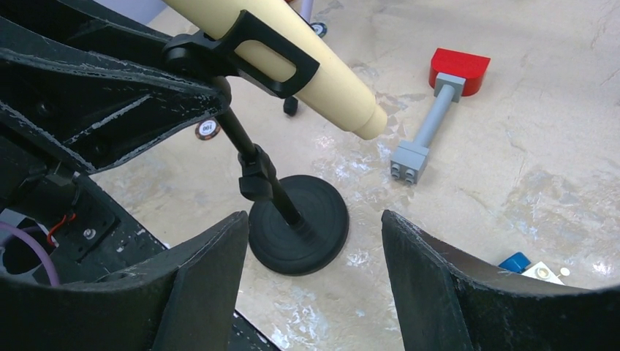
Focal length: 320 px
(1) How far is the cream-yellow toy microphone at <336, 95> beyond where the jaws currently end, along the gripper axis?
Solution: 6.6 centimeters
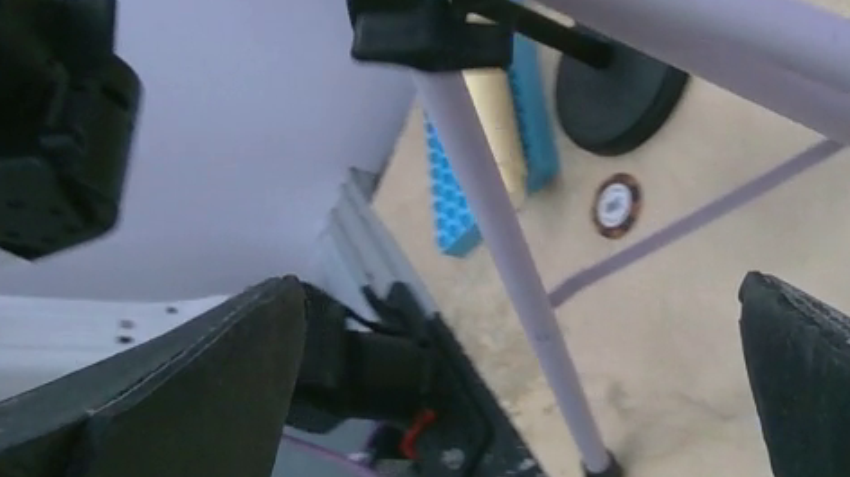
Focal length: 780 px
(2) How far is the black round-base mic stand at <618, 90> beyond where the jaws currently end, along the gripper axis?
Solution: 28.3 centimeters
